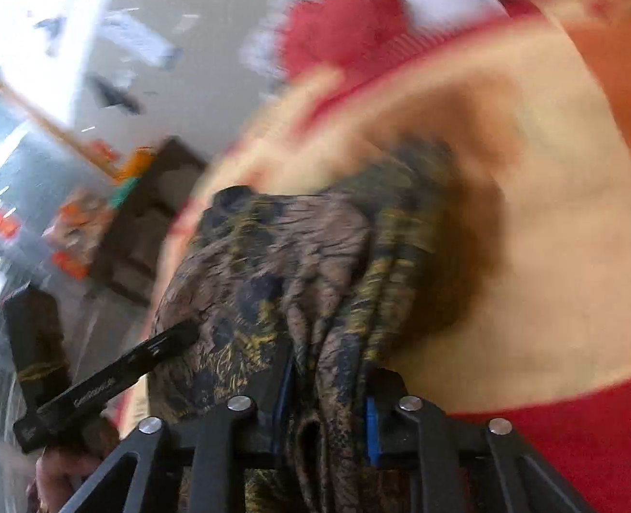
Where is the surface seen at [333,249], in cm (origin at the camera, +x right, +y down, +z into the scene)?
(0.7, -0.3, 11.5)

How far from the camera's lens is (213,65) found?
1132 mm

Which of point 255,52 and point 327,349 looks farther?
point 255,52

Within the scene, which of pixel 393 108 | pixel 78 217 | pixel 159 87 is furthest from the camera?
pixel 78 217

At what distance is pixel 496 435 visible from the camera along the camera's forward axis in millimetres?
56

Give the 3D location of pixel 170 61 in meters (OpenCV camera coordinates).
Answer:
(-0.742, -0.991, 1.127)

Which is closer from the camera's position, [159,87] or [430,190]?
[430,190]

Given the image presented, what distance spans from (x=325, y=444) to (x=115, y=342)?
2.45m

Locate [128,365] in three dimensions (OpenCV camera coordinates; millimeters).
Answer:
(-102, 57, 129)

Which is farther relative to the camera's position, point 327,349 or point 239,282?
point 239,282

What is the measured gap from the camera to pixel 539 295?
0.318ft

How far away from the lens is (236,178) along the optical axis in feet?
1.21

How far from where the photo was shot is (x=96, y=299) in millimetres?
1818

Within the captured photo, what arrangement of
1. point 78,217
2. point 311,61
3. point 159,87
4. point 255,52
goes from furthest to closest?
1. point 78,217
2. point 159,87
3. point 255,52
4. point 311,61

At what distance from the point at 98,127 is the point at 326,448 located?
2.39m

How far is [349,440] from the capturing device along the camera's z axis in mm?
77

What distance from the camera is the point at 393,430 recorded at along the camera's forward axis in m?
0.07

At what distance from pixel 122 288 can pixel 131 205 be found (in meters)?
0.77

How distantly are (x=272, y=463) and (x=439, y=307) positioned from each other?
0.330 ft

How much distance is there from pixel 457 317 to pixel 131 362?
6.56 inches

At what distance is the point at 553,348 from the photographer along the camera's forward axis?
8.4 cm

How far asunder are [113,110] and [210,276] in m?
2.06

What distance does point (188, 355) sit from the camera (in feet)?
0.45
